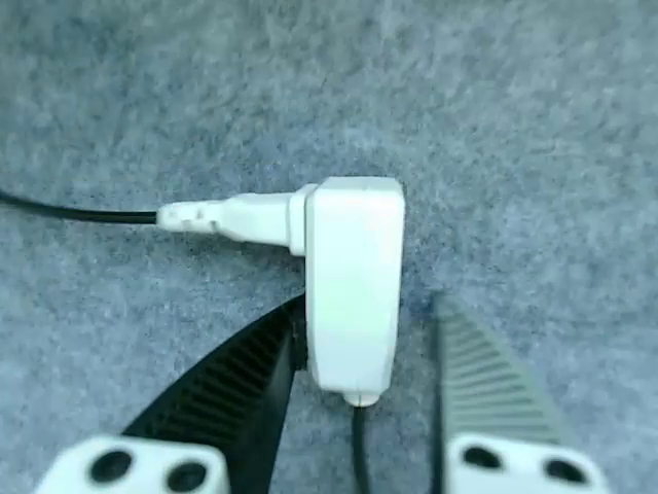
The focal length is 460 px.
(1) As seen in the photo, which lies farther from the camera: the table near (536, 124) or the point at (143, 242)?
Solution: The point at (143, 242).
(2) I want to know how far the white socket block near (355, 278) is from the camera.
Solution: 9.8 cm.
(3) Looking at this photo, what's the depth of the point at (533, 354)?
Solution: 12.2 cm.
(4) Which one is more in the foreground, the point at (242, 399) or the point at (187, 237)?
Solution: The point at (242, 399).
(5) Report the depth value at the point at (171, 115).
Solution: 12.8 cm.
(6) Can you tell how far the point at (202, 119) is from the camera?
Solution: 12.6 cm.
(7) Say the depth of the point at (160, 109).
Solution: 12.8 cm.
